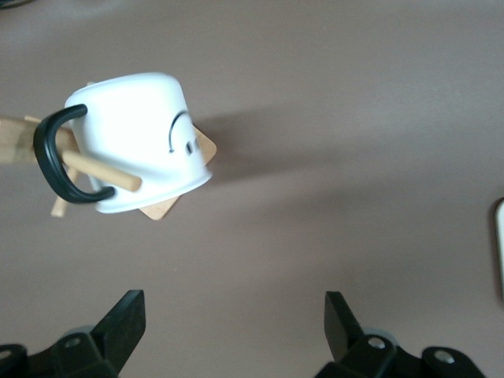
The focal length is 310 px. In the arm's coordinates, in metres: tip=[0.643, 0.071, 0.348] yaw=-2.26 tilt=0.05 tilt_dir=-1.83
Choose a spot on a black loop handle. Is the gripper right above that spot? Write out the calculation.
Black loop handle: pixel (44, 137)
Going straight down, the gripper lands at: (239, 215)
Error right in the image ≈ -0.115 m
Error up in the image ≈ 0.096 m
Image right, in the arm's axes = (cos(yaw), sin(yaw)) = (cos(-2.26), sin(-2.26)) = (-0.636, -0.772)
Image up, in the arm's axes = (-sin(yaw), cos(yaw)) = (0.772, -0.636)
Move = error right × image right + error up × image up = -0.115 × (-0.636, -0.772) + 0.096 × (0.772, -0.636) = (0.147, 0.028) m
Target = tip + move = (0.643, 0.071) + (0.147, 0.028) = (0.790, 0.099) m
Length of the move = √(0.147² + 0.028²) = 0.150 m
Lined up (within 0.02 m)? 0.150 ≥ 0.02, so no
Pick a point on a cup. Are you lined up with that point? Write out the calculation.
Cup: pixel (130, 121)
Going straight down, the gripper lands at: (239, 215)
Error right in the image ≈ -0.071 m
Error up in the image ≈ 0.108 m
Image right, in the arm's axes = (cos(yaw), sin(yaw)) = (cos(-2.26), sin(-2.26)) = (-0.636, -0.772)
Image up, in the arm's axes = (-sin(yaw), cos(yaw)) = (0.772, -0.636)
Move = error right × image right + error up × image up = -0.071 × (-0.636, -0.772) + 0.108 × (0.772, -0.636) = (0.129, -0.014) m
Target = tip + move = (0.643, 0.071) + (0.129, -0.014) = (0.772, 0.057) m
Length of the move = √(0.129² + (-0.014)²) = 0.130 m
Lined up (within 0.02 m)? 0.130 ≥ 0.02, so no
